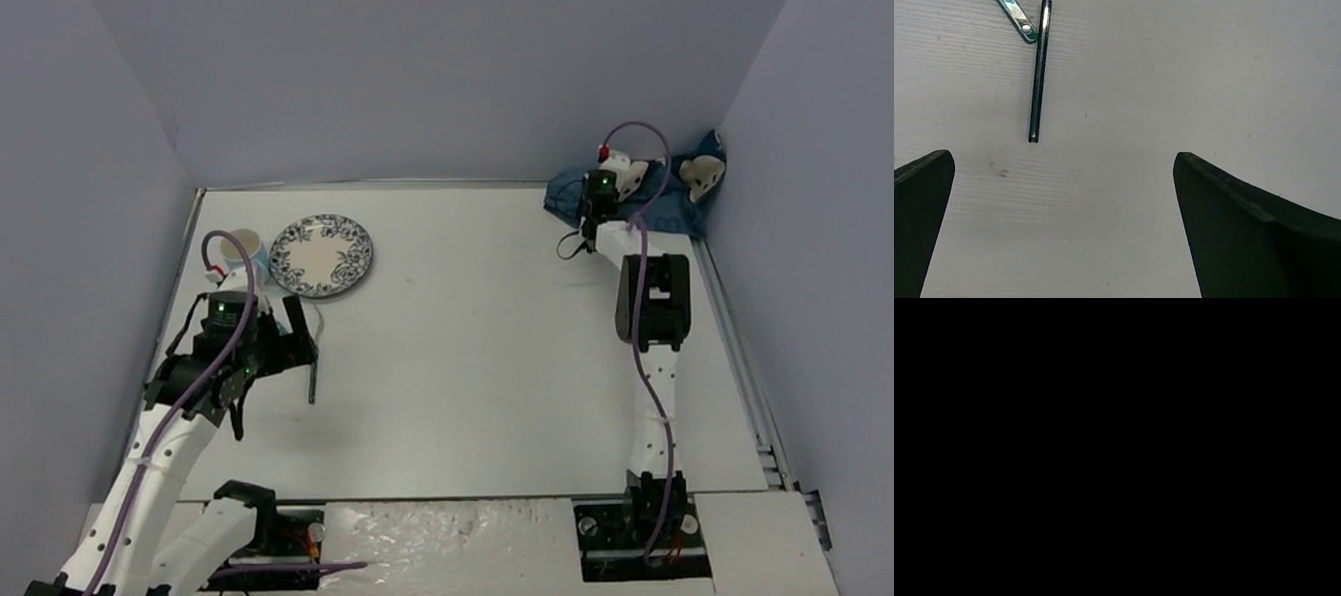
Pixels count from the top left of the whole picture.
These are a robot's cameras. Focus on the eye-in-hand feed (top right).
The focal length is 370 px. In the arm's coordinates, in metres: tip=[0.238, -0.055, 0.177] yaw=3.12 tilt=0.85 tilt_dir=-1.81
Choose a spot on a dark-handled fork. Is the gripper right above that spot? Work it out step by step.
Dark-handled fork: at (1038, 85)
Where the gripper would land: (1023, 123)
Gap right in the image: about 0.010 m
Gap up in the image: about 0.032 m
Image right, in the arm's axes = (cos(yaw), sin(yaw)) = (cos(3.12), sin(3.12)) = (-1.000, 0.022)
Image up, in the arm's axes = (-sin(yaw), cos(yaw)) = (-0.022, -1.000)
Move = gap right * image right + gap up * image up = 0.010 * (-1.000, 0.022) + 0.032 * (-0.022, -1.000) = (-0.011, -0.032) m
Goal = tip + move = (0.238, -0.055) + (-0.011, -0.032) = (0.227, -0.087) m
Length of the move = sqrt((-0.011)^2 + (-0.032)^2) = 0.034 m
Lined up (within 0.02 m)? 0.034 >= 0.02, so no
